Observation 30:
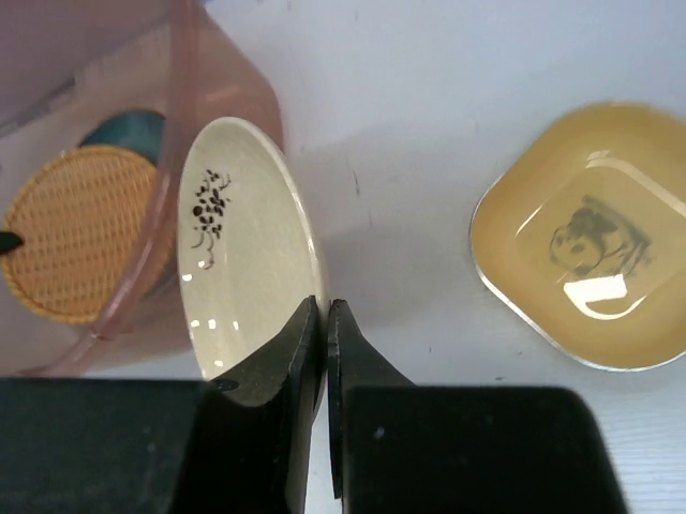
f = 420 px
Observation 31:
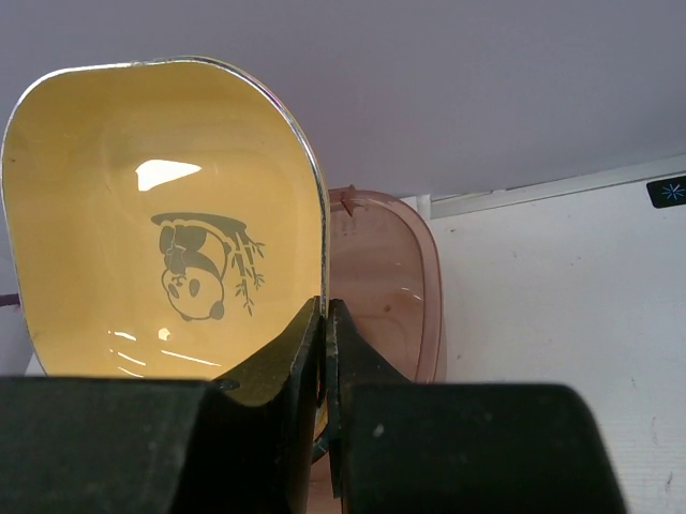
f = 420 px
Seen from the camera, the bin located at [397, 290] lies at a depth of 51.0cm.
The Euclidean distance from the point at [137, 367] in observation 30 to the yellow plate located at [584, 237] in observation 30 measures 41.8cm.
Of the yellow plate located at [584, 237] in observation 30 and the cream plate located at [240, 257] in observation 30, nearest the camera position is the cream plate.
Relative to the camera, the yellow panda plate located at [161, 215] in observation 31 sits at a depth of 18.7cm.
